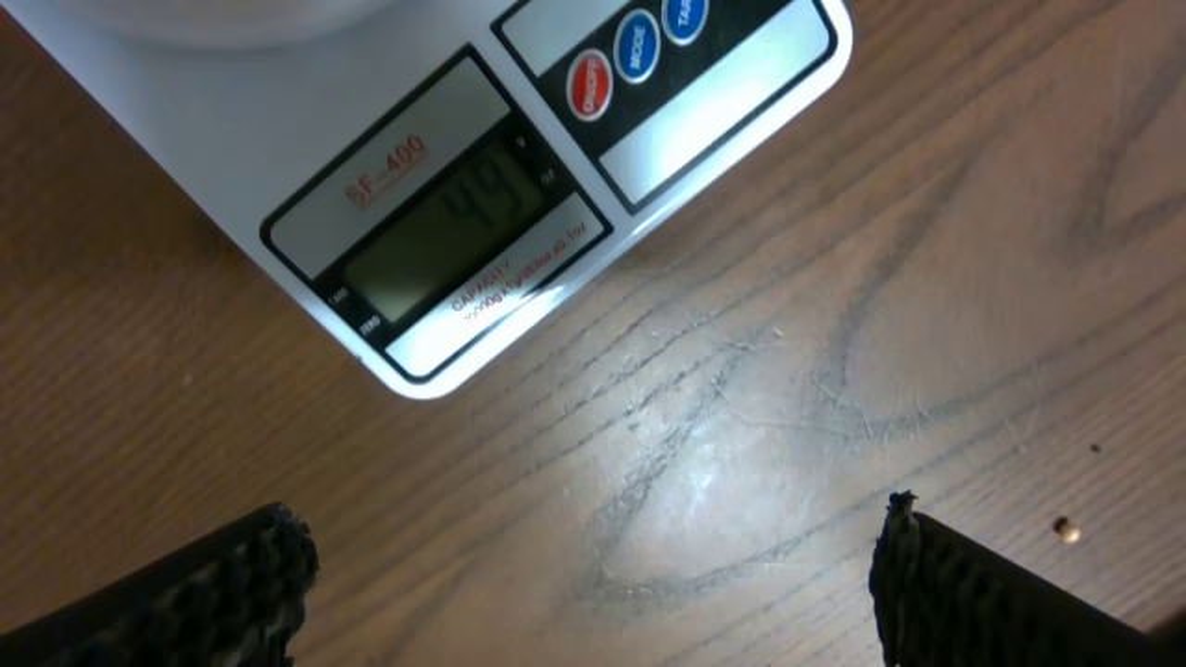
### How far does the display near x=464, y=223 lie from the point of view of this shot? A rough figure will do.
The display near x=464, y=223 sits about 15 cm away.

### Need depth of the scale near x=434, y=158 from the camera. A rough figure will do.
14 cm or so.

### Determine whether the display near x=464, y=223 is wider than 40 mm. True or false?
false

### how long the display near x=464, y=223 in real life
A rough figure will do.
I'd say 5 cm.

